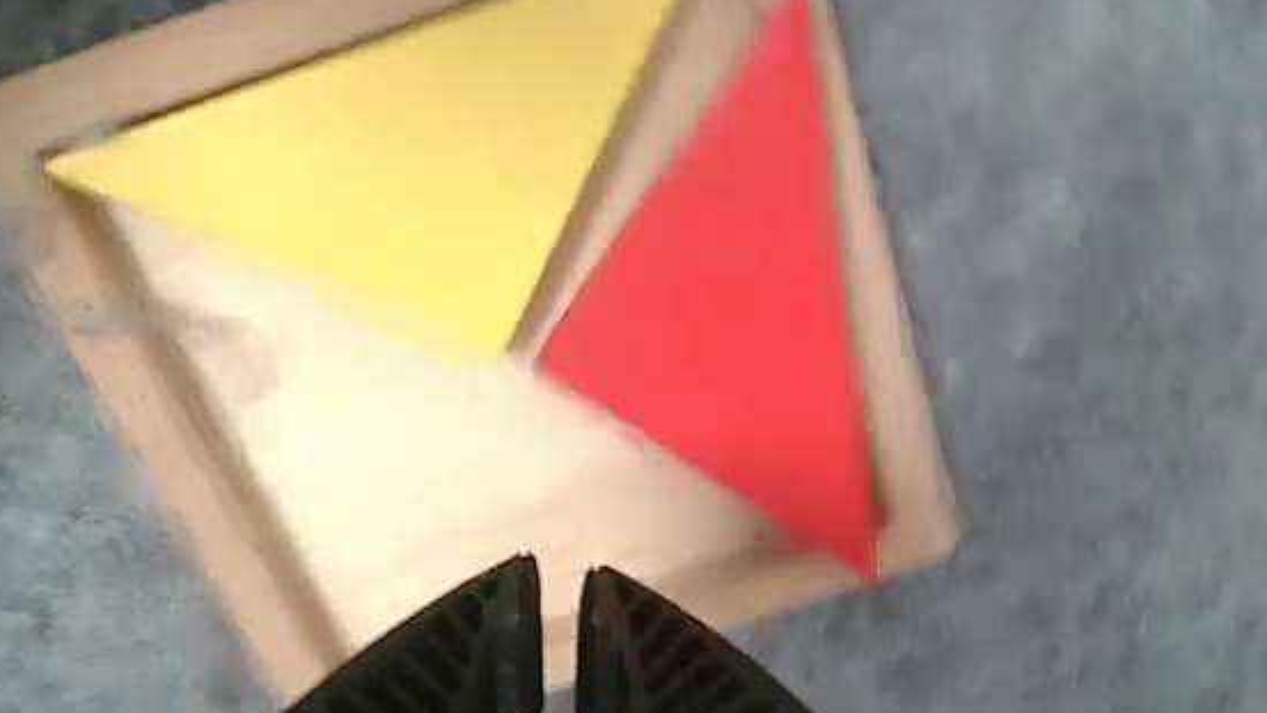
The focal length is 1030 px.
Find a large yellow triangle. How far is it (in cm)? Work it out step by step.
Location: (402, 173)
Edge pixels: (368, 41), (480, 349)
Size in pixels = sqrt((480 - 368)**2 + (349 - 41)**2) = 328 px
True size ~ 4.7 cm
Depth = focal length * true size / size in pixels = 1030 * 4.7 / 328 = 14.8 cm
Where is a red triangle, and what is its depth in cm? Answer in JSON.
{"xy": [706, 333], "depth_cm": 16.4}
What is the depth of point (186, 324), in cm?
16.2
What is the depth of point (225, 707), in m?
0.192
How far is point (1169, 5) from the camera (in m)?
0.165
